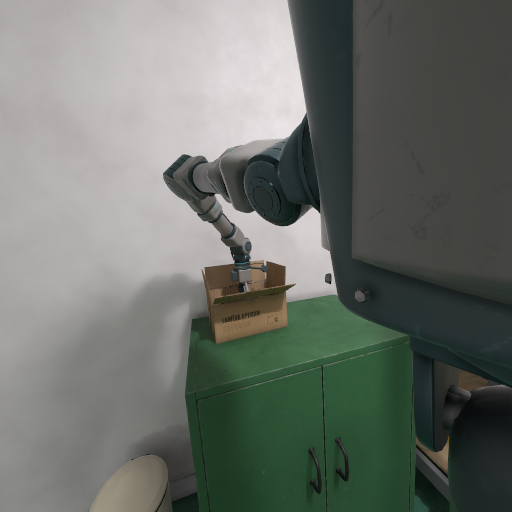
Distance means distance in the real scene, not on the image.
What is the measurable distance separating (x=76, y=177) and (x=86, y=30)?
1.708 ft

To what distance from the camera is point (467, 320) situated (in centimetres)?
6.3

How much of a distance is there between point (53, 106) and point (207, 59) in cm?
60.6

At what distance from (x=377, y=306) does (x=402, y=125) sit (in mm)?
67

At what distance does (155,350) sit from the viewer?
897mm

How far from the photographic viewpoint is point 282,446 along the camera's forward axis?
1.875 feet

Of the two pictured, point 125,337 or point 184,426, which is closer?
point 125,337

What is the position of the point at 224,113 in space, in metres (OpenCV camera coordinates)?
(-0.137, -0.620, 0.875)

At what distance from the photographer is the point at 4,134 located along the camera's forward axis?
69.2 cm

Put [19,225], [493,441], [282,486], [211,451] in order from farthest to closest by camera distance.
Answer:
[19,225] > [282,486] > [211,451] > [493,441]

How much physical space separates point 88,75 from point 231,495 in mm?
1433

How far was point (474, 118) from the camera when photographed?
45 mm

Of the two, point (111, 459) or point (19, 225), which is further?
point (111, 459)

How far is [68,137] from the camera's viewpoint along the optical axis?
739mm

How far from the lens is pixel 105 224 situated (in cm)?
79.8

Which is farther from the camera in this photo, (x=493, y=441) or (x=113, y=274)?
(x=113, y=274)

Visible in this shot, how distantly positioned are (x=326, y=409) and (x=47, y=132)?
1323mm

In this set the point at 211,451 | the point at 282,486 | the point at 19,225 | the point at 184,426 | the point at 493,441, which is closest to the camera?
the point at 493,441

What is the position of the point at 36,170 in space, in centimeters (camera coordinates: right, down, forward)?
(-79.1, -30.8, 72.4)

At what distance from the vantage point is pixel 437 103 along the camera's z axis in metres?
0.05

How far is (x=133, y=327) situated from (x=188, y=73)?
3.557ft

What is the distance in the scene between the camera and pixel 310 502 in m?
0.62

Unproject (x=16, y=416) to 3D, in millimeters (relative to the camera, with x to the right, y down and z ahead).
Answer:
(-933, 625, 783)
